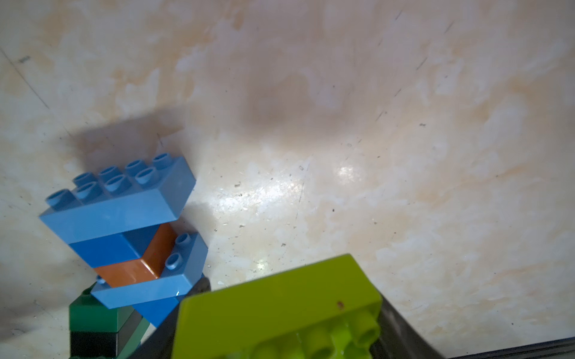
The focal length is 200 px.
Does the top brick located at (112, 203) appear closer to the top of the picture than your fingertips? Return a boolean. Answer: true
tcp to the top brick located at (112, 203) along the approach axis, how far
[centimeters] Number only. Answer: 1.7
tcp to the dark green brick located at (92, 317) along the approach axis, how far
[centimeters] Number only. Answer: 2.1
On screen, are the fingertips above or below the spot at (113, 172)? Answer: below
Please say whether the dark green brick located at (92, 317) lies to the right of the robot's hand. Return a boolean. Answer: false
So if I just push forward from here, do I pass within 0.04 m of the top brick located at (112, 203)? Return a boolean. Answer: false
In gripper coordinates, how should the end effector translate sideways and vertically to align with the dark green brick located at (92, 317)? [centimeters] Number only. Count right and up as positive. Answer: [-13.4, -6.2]
